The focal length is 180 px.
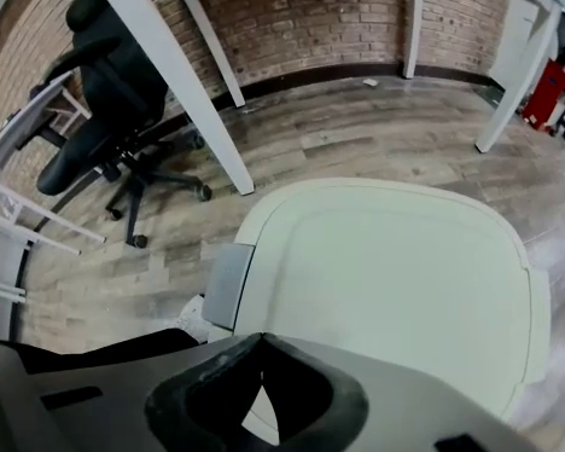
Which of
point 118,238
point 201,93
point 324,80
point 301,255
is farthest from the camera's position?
point 324,80

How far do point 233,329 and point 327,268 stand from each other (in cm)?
8.0

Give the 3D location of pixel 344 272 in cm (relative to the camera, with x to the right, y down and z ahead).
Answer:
(4.6, 3.3, 12.9)

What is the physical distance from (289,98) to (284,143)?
408 millimetres

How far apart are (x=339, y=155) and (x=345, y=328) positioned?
696 mm

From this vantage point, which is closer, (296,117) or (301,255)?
(301,255)

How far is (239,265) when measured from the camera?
5.18 inches

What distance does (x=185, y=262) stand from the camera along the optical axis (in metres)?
0.599

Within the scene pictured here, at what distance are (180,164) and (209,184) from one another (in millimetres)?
285

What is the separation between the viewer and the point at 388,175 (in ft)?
2.018

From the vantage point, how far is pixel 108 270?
0.661 meters

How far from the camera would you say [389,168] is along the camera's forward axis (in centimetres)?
62.7

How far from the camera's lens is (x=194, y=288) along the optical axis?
54.9 cm

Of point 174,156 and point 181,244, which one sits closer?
point 181,244

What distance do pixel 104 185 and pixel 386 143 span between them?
1.796 meters

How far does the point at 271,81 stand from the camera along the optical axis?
953 millimetres

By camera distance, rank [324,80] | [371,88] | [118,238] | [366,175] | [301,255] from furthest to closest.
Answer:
1. [324,80]
2. [371,88]
3. [118,238]
4. [366,175]
5. [301,255]

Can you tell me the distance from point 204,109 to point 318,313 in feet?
1.543

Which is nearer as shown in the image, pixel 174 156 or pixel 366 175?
pixel 366 175

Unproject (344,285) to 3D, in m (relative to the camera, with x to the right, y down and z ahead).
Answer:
(0.046, 0.042, 0.126)

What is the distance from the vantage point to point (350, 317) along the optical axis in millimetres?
118

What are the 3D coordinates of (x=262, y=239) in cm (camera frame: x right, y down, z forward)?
(-1.5, 1.1, 13.9)

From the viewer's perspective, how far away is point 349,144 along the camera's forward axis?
71.0cm
